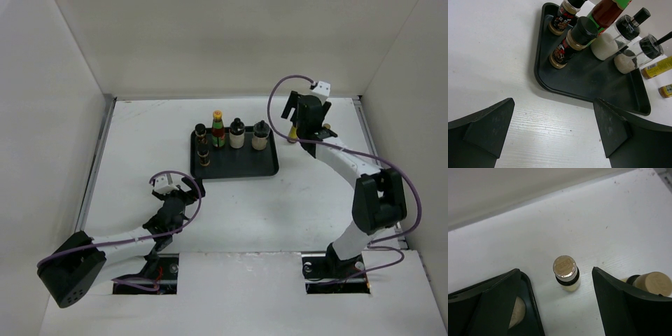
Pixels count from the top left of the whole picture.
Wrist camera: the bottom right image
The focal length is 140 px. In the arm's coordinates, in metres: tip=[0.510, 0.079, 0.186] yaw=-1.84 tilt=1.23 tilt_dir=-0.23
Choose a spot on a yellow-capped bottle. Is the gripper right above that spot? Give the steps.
Yellow-capped bottle: pixel (566, 269)
Spot straight below the gripper: (557, 273)
Error right in the picture ≈ 0.010 m
Error up in the picture ≈ 0.004 m
Picture right, in the arm's axes = (cos(yaw), sin(yaw)) = (cos(-1.84), sin(-1.84)) = (-0.266, -0.964)
Picture up, in the arm's axes = (-sin(yaw), cos(yaw)) = (0.964, -0.266)
Move = error right × picture right + error up × picture up = 0.010 × (-0.266, -0.964) + 0.004 × (0.964, -0.266) = (0.001, -0.011) m
Goal = tip + move = (0.510, 0.079) + (0.001, -0.011) = (0.511, 0.068) m
Distance to move = √(0.001² + (-0.011)²) = 0.011 m
Lined up (within 0.02 m)? 0.011 < 0.02, so yes
